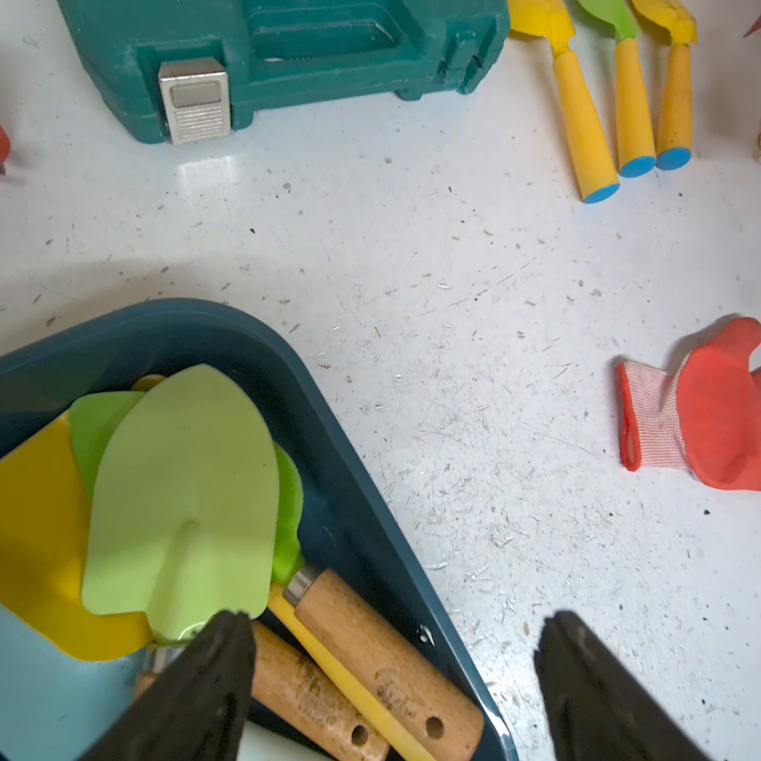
Q: How far to go forward till I'm level with the pale green shovel near (x=188, y=497) in centimeters?
A: 7.9
Q: How far to go forward till I'm level with the yellow blade near (x=6, y=538) in centimeters?
A: 5.2
Q: How far to go forward till I'm level with the pale blue blade near (x=25, y=686) in centimeters?
A: 3.6
Q: In end-effector terms, how much left/right and up/down until the tool tip points at the pale blue blade near (x=25, y=686) in centimeters? Count right and up as positive.
A: -14.1, -8.0
Q: Is the gripper's aim off the pale green shovel near (x=188, y=497) by no more than 4 centimetres? (yes/no)
A: No.
